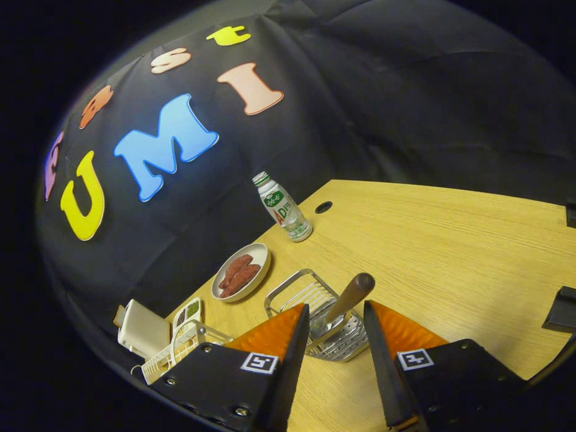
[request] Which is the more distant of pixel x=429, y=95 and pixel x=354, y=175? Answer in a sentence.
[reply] It's pixel x=354, y=175.
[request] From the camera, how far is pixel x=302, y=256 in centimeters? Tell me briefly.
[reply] Maybe 40.6cm.
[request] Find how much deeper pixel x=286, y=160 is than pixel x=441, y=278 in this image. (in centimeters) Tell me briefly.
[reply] Just about 54.1cm.
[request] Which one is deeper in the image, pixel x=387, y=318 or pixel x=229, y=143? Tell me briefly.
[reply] Looks like pixel x=229, y=143.
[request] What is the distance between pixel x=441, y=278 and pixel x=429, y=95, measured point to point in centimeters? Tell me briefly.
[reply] Straight line: 59.8cm.
